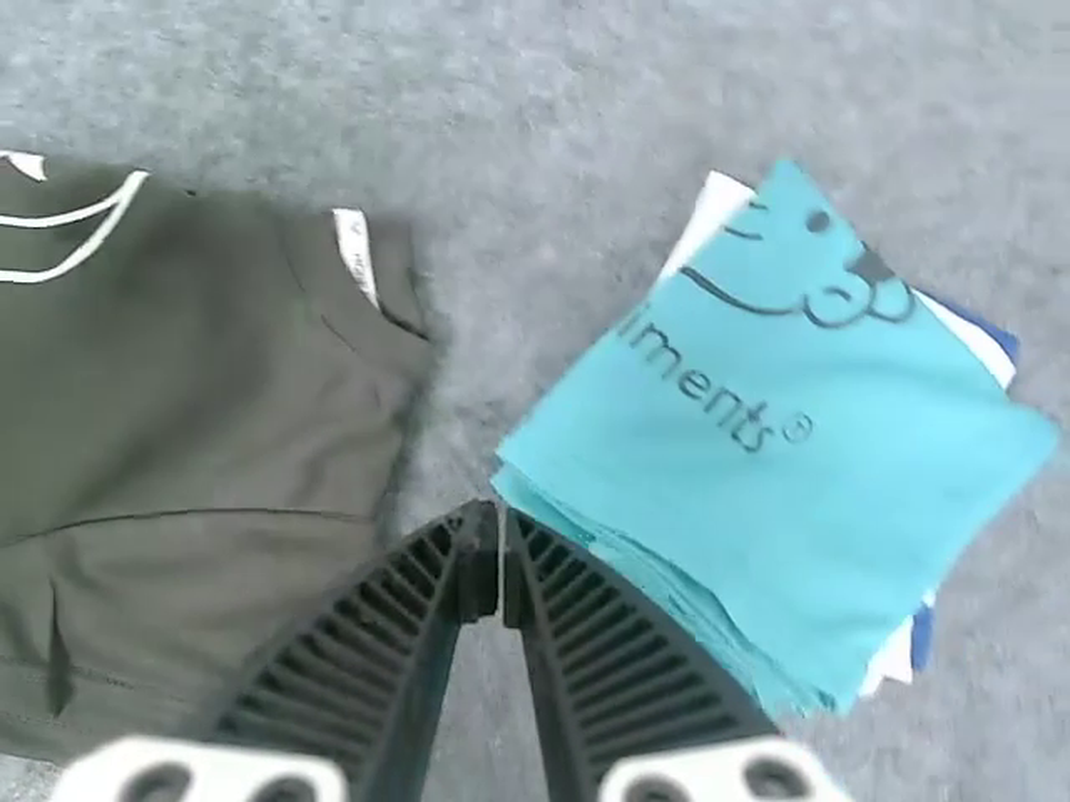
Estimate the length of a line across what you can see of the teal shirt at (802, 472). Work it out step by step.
Actual size ≈ 14.5 cm
Edges: (630, 314), (929, 589)
Size in the image = sqrt((929 - 630)^2 + (589 - 314)^2) = 406 px
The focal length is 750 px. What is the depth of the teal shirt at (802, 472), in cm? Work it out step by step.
Distance = focal length * actual size / size in the image = 750 * 14.5 / 406 = 26.8 cm
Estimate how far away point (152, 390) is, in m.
0.279
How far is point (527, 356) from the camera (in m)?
0.309
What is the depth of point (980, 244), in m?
0.362
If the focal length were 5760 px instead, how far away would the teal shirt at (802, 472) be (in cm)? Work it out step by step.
Distance = focal length * actual size / size in the image = 5760 * 14.5 / 406 = 205.7 cm
